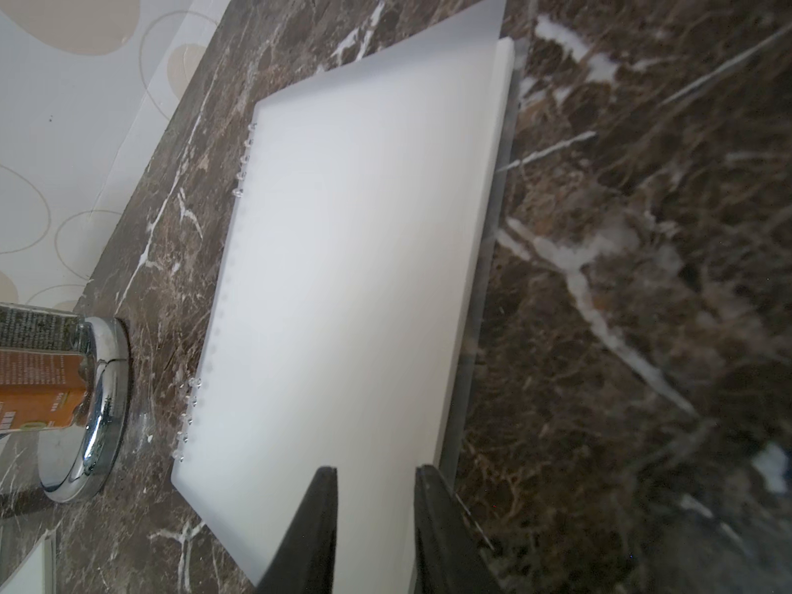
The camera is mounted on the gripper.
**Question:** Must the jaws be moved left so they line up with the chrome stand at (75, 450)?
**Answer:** Yes

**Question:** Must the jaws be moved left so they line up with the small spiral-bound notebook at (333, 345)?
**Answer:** Yes

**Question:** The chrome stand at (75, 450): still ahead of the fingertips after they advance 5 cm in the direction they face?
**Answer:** Yes

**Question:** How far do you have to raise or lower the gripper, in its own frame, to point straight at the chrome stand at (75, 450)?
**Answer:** Down: 12.6 cm

